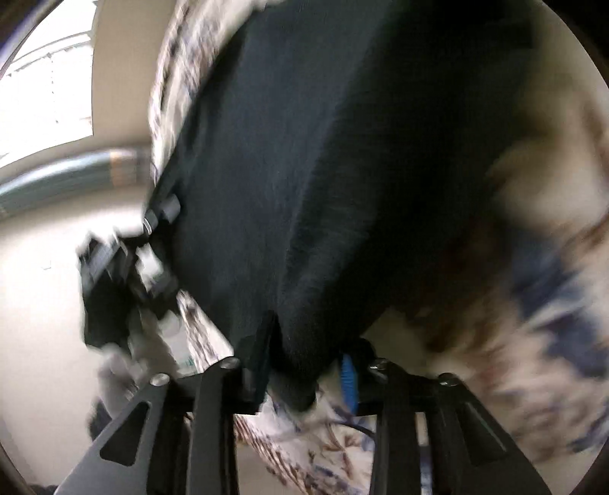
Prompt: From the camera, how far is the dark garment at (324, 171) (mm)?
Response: Depth: 72 mm.

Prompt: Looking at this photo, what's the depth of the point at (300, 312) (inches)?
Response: Estimated at 3.6 in.

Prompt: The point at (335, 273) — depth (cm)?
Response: The depth is 7.8 cm.

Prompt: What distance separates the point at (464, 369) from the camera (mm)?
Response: 94 mm from the camera.

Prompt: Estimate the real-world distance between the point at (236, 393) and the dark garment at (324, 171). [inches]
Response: Close to 3.1 in.

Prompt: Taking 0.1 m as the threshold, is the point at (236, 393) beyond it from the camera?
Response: No.

